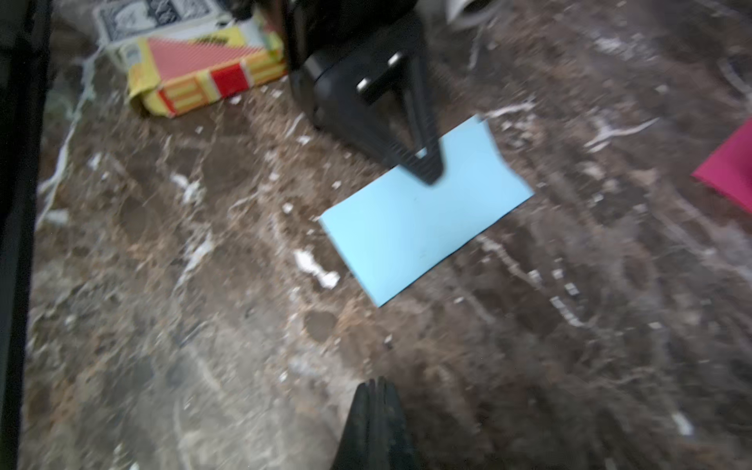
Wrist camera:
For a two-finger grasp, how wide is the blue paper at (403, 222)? 2.3 inches.
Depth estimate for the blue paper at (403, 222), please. 6.1 inches.
